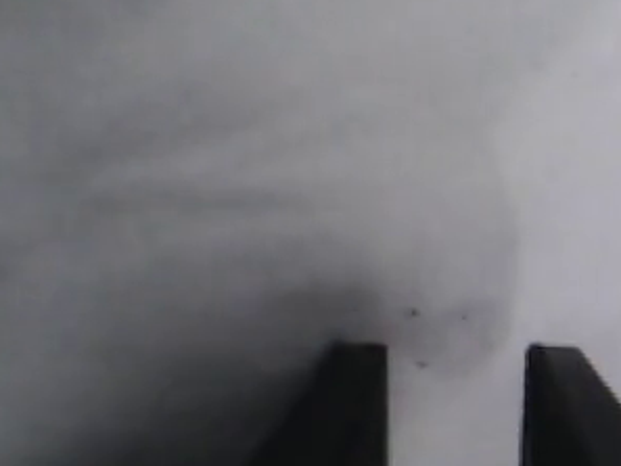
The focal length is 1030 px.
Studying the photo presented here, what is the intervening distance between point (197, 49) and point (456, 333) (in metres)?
0.053

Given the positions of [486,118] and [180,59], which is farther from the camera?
[486,118]

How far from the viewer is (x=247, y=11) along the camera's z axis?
8.9 centimetres

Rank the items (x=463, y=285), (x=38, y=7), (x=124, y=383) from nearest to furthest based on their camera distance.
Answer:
(x=38, y=7) < (x=124, y=383) < (x=463, y=285)

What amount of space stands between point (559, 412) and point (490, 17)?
0.134ft

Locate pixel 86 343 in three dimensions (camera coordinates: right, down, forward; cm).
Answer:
(-1.9, 0.9, 9.5)

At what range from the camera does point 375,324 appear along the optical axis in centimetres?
11.6

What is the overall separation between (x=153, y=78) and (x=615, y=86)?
2.43 inches

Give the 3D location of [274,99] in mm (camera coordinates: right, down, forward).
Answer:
(-3, -12, 95)

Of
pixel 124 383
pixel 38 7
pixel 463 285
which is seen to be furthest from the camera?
pixel 463 285

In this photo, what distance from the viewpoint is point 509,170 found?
0.386 ft

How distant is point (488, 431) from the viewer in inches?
5.39

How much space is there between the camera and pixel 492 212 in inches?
4.68

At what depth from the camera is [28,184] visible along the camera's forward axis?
85 millimetres

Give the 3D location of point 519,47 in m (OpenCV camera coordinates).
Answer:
(0.023, -0.020, 0.110)

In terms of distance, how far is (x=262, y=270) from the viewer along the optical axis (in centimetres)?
10.3

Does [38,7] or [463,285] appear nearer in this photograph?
[38,7]

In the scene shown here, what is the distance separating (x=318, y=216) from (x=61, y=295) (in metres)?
0.026

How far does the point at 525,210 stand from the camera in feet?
0.402

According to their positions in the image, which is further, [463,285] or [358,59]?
[463,285]

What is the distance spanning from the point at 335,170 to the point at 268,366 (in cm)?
2.2

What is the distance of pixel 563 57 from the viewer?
4.52 inches
